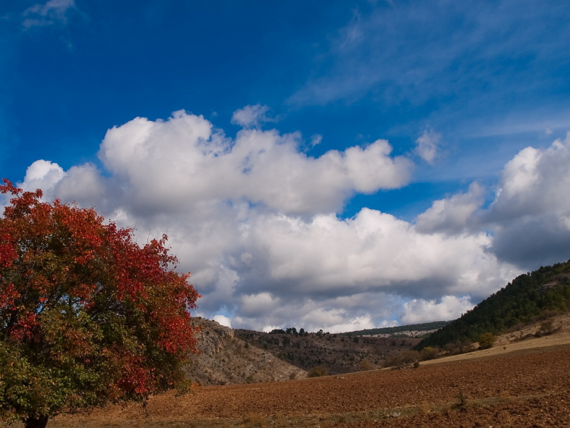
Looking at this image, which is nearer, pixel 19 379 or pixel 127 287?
pixel 19 379

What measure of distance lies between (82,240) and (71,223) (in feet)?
2.08

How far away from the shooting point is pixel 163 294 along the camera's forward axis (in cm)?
1477

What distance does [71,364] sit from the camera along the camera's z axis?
12216mm

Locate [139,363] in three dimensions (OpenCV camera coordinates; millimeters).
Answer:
(-4301, 4423, 13793)

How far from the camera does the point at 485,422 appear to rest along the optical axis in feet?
64.2

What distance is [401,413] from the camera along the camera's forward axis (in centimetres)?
2658

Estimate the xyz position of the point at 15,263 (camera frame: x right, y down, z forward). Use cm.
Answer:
(-739, 138, 1287)

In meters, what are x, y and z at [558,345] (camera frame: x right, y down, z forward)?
(37.67, 18.21, 66.15)

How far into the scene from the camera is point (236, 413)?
32707 mm

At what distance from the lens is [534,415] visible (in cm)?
1944

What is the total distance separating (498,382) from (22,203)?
110 ft

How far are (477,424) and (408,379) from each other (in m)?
29.6

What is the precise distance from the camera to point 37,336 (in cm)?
1251

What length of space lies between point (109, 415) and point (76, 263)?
27.9 meters

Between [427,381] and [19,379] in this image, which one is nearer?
[19,379]

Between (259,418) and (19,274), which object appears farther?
(259,418)

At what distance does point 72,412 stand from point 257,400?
2871 centimetres

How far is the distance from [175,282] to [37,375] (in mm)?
4910

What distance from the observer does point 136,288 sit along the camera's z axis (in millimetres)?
13328

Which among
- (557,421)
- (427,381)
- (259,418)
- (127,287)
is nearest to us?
(127,287)

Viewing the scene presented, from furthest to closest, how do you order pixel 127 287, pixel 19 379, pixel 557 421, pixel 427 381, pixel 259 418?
pixel 427 381, pixel 259 418, pixel 557 421, pixel 127 287, pixel 19 379

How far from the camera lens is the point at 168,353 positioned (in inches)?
589
